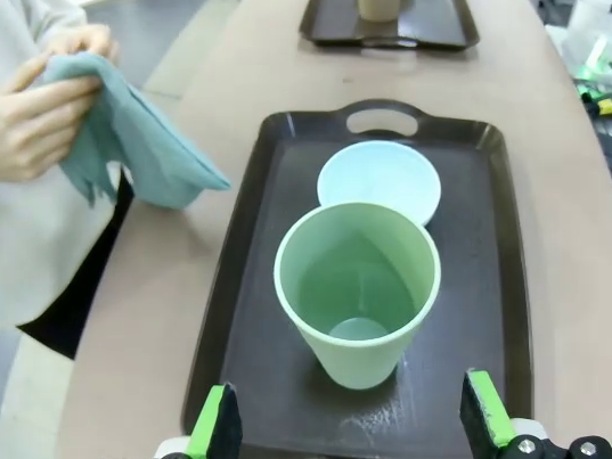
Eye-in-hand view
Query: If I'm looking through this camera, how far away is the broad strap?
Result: This photo doesn't show any broad strap.
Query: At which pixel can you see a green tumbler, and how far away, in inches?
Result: [358, 294], 12.6 inches
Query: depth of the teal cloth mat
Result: 14.2 inches.
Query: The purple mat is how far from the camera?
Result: I don't see any purple mat in this image.
